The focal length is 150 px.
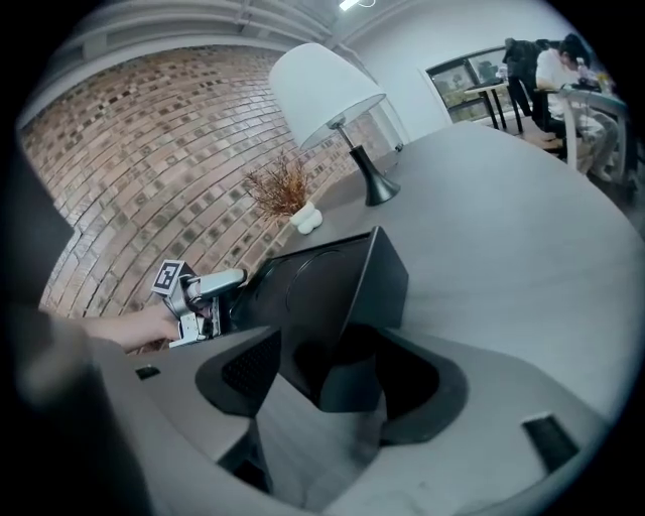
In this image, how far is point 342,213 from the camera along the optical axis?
454 millimetres

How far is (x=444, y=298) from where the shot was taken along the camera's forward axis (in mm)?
125

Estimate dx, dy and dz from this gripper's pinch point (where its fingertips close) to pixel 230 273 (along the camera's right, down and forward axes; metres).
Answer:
(-0.140, -0.024, 0.113)

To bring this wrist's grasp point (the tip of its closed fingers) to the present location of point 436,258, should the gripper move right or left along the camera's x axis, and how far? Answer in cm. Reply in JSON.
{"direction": "right", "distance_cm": 14.5}

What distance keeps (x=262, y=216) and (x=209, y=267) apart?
333 mm

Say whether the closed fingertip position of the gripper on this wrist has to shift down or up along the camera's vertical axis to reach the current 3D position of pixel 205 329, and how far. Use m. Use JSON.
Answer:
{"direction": "down", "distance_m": 0.066}

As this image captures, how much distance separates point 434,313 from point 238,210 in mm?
734

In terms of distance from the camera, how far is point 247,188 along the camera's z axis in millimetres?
646

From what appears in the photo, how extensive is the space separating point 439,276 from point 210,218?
721 mm

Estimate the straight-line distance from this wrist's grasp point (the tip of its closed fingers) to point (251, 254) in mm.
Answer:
613

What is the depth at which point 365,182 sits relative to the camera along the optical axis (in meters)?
0.519

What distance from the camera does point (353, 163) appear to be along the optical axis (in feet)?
4.449

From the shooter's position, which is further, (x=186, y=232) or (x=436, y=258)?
(x=186, y=232)

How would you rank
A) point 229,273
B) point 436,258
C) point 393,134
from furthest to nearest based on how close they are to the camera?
point 393,134 → point 229,273 → point 436,258

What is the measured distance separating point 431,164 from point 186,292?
1.929ft

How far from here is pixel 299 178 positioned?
407mm

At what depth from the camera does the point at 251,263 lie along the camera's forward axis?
0.629 metres

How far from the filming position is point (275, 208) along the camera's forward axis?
1.498ft

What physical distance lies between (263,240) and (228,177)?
33.7 cm

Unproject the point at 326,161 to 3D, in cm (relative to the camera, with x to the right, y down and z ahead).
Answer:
(2.4, -73.1, 107.5)

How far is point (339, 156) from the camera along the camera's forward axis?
1.208m

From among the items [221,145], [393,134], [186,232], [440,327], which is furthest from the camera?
[393,134]

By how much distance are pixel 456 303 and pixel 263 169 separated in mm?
895

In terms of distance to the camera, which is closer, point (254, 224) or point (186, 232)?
point (186, 232)

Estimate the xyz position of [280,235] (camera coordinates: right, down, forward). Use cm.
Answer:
(-21.3, -10.2, 74.6)

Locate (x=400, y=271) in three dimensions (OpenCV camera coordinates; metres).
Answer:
(0.070, 0.014, 0.128)

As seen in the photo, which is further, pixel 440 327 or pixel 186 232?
pixel 186 232
